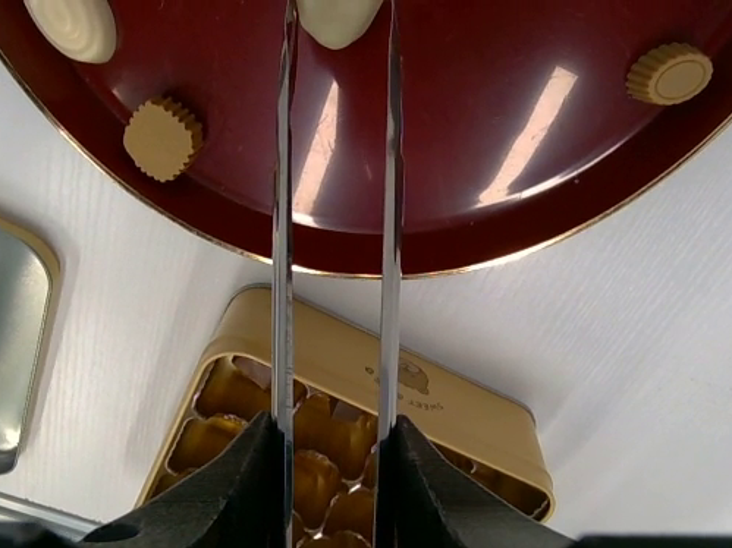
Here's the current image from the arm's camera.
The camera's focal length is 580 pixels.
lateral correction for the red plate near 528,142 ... right
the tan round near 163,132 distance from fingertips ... 0.142 metres
